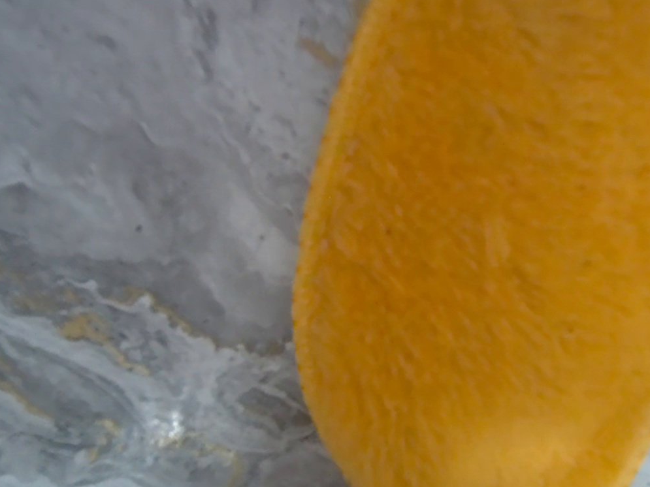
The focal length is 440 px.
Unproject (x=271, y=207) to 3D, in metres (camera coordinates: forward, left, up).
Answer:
(0.081, 0.008, 0.005)

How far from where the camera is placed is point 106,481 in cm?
9.3

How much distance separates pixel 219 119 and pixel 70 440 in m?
0.063

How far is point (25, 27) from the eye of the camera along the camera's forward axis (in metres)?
0.079

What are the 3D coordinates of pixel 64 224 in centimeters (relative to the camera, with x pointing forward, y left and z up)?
(8.4, 4.2, 0.2)

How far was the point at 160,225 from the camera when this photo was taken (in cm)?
8.3

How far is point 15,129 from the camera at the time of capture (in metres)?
0.082

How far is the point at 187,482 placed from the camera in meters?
0.092

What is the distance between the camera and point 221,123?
7.9 centimetres

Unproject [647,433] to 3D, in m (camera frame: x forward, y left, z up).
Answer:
(0.080, -0.069, -0.038)

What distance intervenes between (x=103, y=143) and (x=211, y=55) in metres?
0.022

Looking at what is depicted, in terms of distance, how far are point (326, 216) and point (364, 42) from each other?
0.087ft

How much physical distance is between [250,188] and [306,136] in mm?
13

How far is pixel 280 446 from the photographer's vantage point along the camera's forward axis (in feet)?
0.293

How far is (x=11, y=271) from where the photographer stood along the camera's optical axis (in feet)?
0.283

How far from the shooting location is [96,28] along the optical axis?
0.078m

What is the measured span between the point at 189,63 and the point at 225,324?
4.1cm
